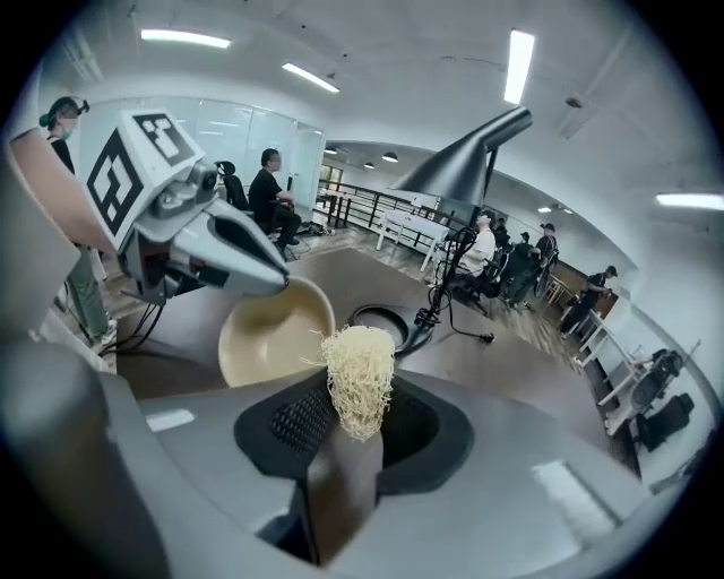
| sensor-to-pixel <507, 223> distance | 324.8 centimeters. |
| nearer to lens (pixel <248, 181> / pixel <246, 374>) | Pixel <246, 374>. |
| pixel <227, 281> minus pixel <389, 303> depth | -33.8 centimeters. |
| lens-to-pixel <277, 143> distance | 297.4 centimeters. |
